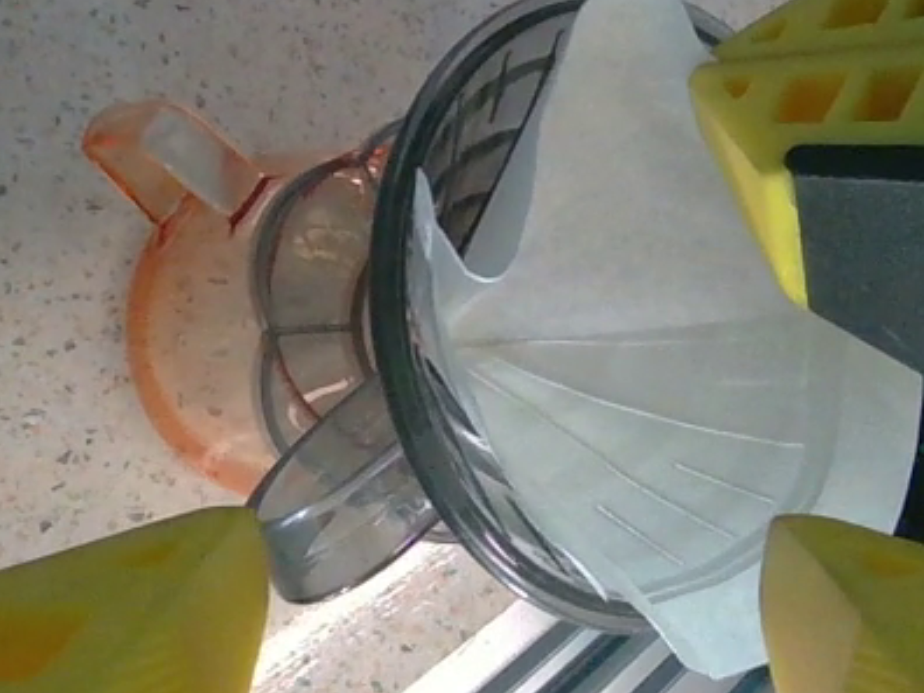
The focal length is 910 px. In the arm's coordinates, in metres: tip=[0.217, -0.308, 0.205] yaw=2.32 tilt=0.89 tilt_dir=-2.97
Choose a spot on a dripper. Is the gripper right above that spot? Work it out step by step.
Dripper: at (430, 169)
Spot straight below the gripper: (342, 527)
Gap right in the image ≈ 0.005 m
Gap up in the image ≈ 0.049 m
Image right, in the arm's axes = (cos(yaw), sin(yaw)) = (cos(2.32), sin(2.32)) = (-0.681, 0.732)
Image up, in the arm's axes = (-sin(yaw), cos(yaw)) = (-0.732, -0.681)
Move = gap right × image right + gap up × image up = 0.005 × (-0.681, 0.732) + 0.049 × (-0.732, -0.681) = (-0.039, -0.030) m
New position = tip + move = (0.217, -0.308) + (-0.039, -0.030) = (0.178, -0.338) m
Length of the move = √((-0.039)² + (-0.030)²) = 0.049 m
Lined up (within 0.02 m)? 0.049 ≥ 0.02, so no
